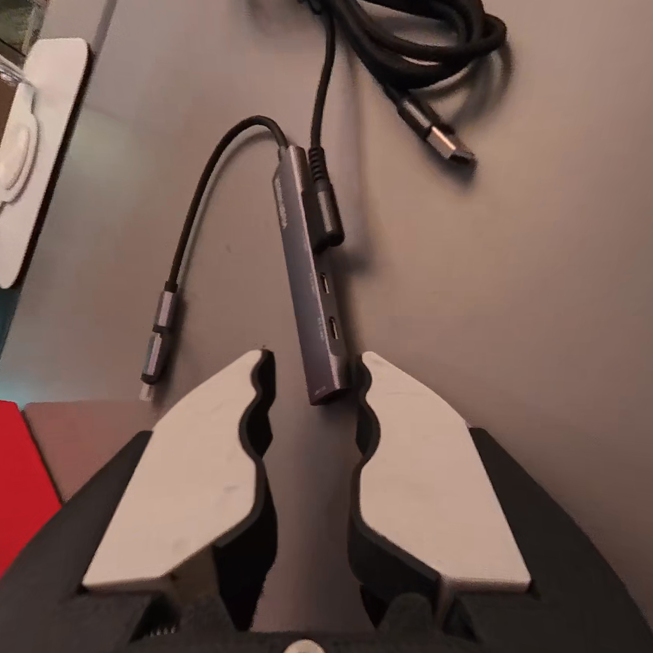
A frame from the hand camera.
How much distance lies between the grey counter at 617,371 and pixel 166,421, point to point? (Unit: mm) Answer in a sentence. The distance from the grey counter at 617,371 to pixel 166,421 is 115 millimeters.
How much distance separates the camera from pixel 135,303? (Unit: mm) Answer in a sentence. Pixel 135,303 appears at a camera distance of 249 millimeters.
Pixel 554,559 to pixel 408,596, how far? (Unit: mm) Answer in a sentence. The distance from pixel 554,559 to pixel 408,596 is 26 millimeters.
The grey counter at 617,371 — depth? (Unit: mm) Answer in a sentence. From where the picture was taken, the grey counter at 617,371 is about 107 millimeters away.
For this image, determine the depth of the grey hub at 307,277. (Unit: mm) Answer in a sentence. From where the picture was taken, the grey hub at 307,277 is about 155 millimeters away.
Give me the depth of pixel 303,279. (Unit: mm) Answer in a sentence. Pixel 303,279 lies at roughly 156 millimeters from the camera.
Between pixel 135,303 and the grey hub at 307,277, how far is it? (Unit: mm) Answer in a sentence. Taking depth into account, the grey hub at 307,277 and pixel 135,303 are 145 millimeters apart.
